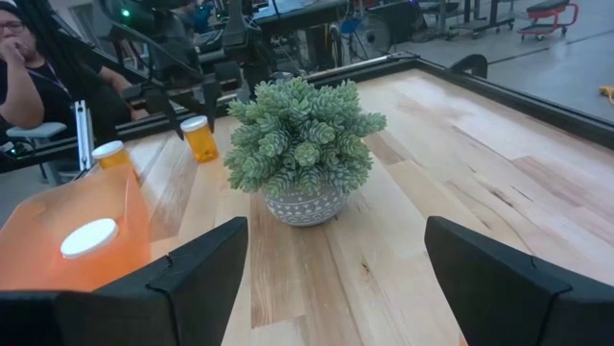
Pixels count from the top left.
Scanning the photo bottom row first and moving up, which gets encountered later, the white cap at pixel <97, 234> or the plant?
the plant
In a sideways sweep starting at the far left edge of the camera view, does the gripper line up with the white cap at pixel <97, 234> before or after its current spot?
before
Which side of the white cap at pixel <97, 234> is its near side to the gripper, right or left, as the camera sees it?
right
